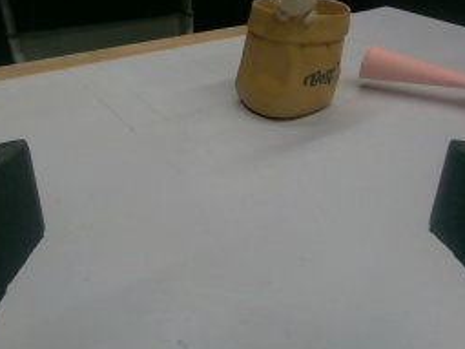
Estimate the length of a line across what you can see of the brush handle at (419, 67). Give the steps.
Physical size: about 8.1 cm
Endpoints: (362, 61), (460, 72)
Size in the image = sqrt((460 - 362)^2 + (72 - 61)^2) = 99 px
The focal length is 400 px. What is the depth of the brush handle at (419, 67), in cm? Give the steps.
Depth = focal length * physical size / size in the image = 400 * 8.1 / 99 = 32.7 cm
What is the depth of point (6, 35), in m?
1.43
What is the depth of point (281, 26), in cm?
27.4
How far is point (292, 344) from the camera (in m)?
0.16
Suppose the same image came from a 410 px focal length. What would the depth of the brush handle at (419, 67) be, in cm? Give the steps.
Depth = focal length * physical size / size in the image = 410 * 8.1 / 99 = 33.5 cm
